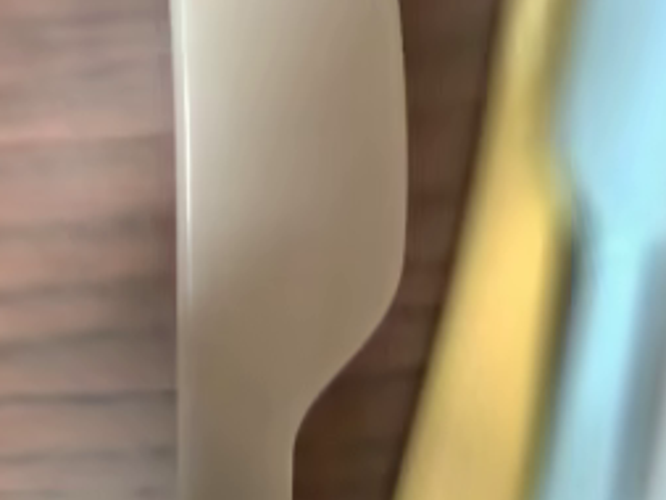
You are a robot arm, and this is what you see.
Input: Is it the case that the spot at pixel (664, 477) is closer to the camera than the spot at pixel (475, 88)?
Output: nope
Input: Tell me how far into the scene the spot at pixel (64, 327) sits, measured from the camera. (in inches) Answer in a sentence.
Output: The spot at pixel (64, 327) lies at roughly 5.2 inches from the camera.
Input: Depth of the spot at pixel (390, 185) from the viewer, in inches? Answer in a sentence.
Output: The camera depth at the spot at pixel (390, 185) is 4.9 inches.
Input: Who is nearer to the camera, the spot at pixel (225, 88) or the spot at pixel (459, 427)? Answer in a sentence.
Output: Of the spot at pixel (225, 88) and the spot at pixel (459, 427), nearest the camera position is the spot at pixel (225, 88).
